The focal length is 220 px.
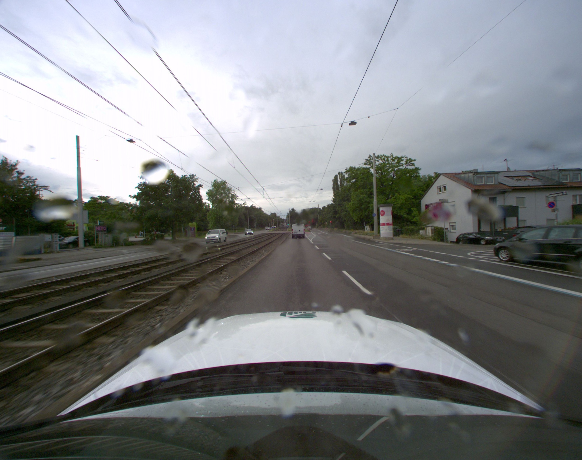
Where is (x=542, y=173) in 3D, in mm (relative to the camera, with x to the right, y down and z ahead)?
(32112, -7035, 28259)

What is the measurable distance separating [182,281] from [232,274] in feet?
5.77

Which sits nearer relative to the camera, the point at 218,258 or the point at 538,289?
the point at 538,289

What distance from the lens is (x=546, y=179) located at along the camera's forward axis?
26.9m

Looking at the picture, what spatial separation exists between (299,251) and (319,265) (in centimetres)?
587

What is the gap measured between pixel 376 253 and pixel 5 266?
23268 mm

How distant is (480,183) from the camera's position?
26.4 meters

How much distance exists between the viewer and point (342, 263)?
1002cm

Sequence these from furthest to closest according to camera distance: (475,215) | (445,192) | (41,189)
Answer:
1. (41,189)
2. (445,192)
3. (475,215)

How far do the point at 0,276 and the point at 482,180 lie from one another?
41.4 m

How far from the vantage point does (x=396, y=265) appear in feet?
30.4

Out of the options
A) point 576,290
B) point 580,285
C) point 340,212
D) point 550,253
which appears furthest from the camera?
point 340,212

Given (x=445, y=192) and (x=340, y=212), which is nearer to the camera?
(x=445, y=192)

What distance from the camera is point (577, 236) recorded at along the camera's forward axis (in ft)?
23.4

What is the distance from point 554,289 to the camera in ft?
17.5

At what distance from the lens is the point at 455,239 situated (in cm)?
2851

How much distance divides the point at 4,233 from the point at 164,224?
2219cm

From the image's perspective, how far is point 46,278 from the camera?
29.9 feet

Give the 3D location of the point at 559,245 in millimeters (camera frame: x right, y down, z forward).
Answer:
(9156, 580, 7550)

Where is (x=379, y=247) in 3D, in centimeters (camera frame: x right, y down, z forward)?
(689, 148, 1774)

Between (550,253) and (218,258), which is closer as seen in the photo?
(550,253)

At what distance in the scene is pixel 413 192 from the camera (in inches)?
1522

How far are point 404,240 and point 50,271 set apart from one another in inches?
1092
